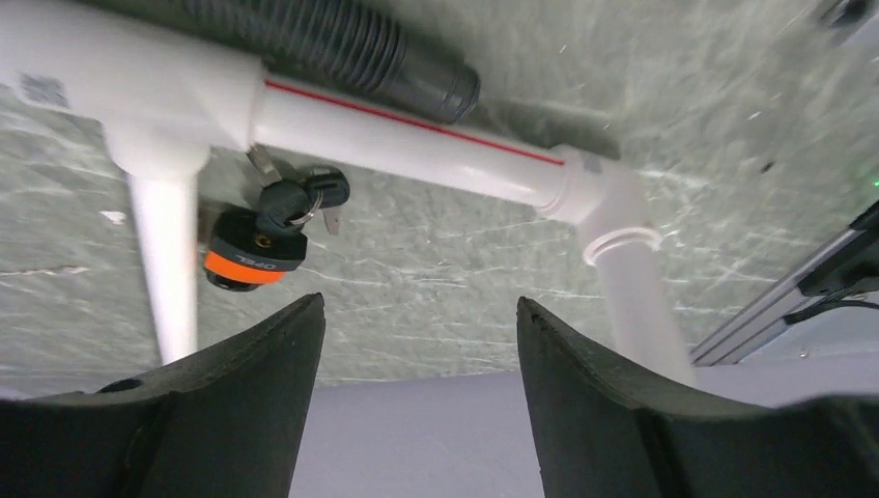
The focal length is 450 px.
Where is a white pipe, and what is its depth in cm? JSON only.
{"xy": [312, 121], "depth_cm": 15.6}
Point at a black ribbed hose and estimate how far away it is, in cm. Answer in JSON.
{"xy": [334, 35], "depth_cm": 13.6}
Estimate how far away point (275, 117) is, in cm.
15.1
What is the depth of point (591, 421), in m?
0.077
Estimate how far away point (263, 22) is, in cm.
13.0
